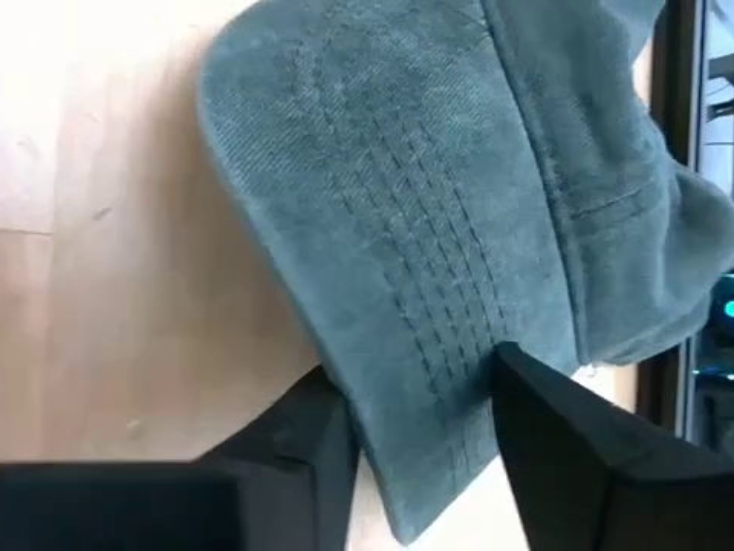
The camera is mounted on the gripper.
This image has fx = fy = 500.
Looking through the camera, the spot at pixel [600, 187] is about 0.117 m away.
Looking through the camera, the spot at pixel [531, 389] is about 0.079 m away.
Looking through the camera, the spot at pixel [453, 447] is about 0.106 m away.
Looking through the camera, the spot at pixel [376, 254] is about 0.093 m away.
